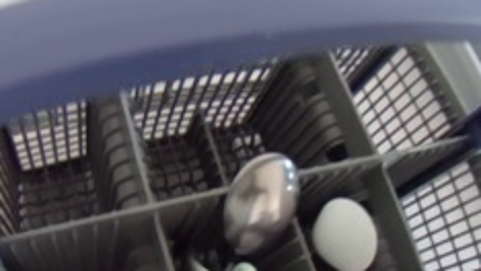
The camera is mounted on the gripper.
Q: gripper aperture needed for the white spoon at column 346, row 235, in centimetres?
A: 2.7cm
Q: How far would I have to move to get from the metal spoon at column 264, row 202 to the white spoon at column 346, row 235 in a straight line, in centimetres?
A: 3.3cm
Q: How far into the scene is the metal spoon at column 264, row 202, counting from the camera, in centimetres?
A: 16.2cm
